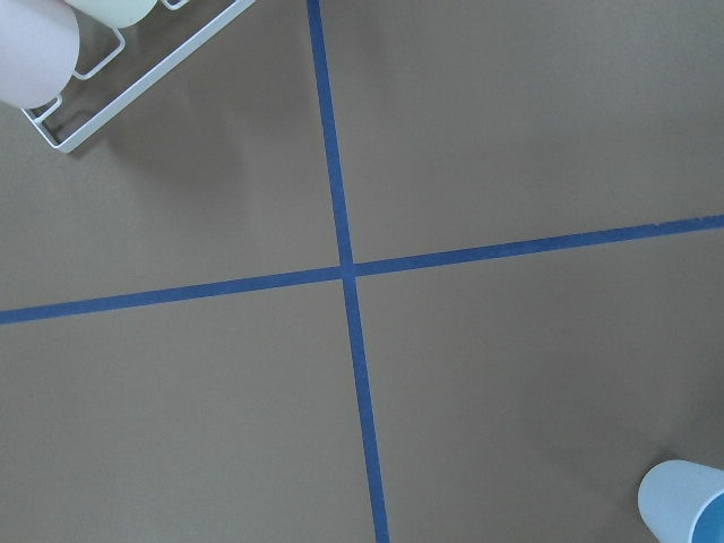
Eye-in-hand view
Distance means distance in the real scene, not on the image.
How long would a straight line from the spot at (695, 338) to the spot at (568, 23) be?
Best guess: 258 millimeters.
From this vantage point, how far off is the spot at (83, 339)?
Around 401 millimeters.
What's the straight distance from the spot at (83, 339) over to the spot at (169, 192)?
Around 130 millimeters.
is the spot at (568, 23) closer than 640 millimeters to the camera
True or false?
true
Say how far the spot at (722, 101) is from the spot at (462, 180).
About 207 millimeters apart.
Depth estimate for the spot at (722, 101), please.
Approximately 398 millimeters.
